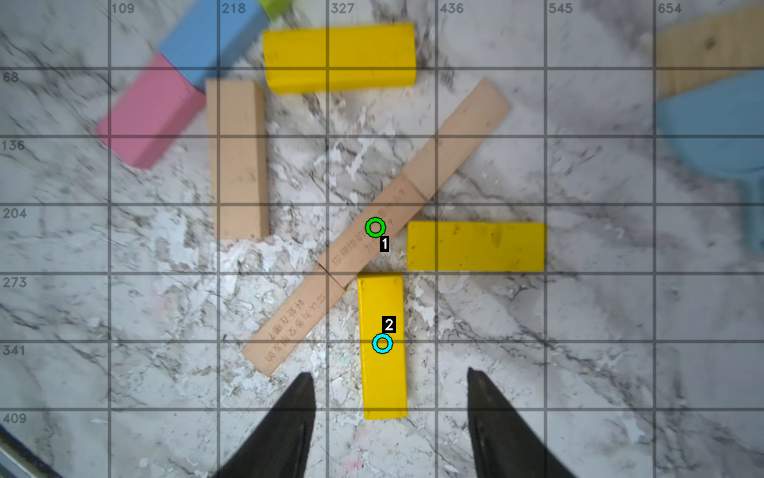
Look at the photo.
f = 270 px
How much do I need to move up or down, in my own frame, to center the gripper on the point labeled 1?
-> Up by 16mm
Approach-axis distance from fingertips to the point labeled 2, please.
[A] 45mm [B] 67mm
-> B
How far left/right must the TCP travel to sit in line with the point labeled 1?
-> Left by 7mm
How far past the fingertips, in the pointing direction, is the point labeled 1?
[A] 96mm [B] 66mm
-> A
